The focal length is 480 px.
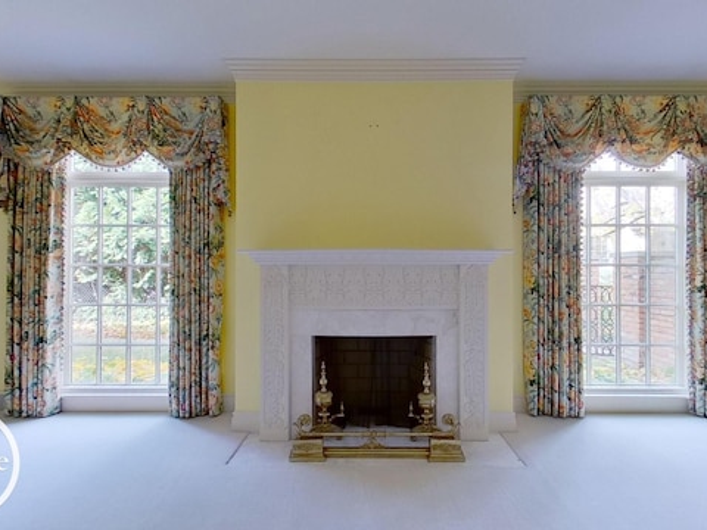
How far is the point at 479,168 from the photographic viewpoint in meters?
3.35

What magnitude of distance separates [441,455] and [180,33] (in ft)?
9.80

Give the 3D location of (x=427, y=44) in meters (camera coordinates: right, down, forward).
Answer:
(0.48, -1.40, 3.05)

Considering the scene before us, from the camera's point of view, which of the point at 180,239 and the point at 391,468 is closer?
the point at 391,468

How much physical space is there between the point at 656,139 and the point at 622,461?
2.31 meters

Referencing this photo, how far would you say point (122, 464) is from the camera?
2.86 metres

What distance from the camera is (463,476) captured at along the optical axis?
2.66m

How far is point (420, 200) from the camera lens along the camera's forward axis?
11.1ft

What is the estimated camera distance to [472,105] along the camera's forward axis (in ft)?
11.0

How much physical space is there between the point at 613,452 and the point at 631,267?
1606 mm

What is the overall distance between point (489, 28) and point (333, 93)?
1.12 metres

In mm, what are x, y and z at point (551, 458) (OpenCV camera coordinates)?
(1200, 1172, 2873)

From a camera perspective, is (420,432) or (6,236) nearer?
(420,432)

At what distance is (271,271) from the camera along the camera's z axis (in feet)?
10.5

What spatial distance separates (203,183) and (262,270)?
99cm

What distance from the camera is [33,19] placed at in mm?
2798

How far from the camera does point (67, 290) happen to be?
3.99 meters

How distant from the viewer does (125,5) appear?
2.62 metres

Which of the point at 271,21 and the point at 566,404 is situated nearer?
the point at 271,21

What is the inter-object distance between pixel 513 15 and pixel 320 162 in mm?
1501

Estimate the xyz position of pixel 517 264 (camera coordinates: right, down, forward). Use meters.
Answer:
(1.29, -0.01, 3.72)
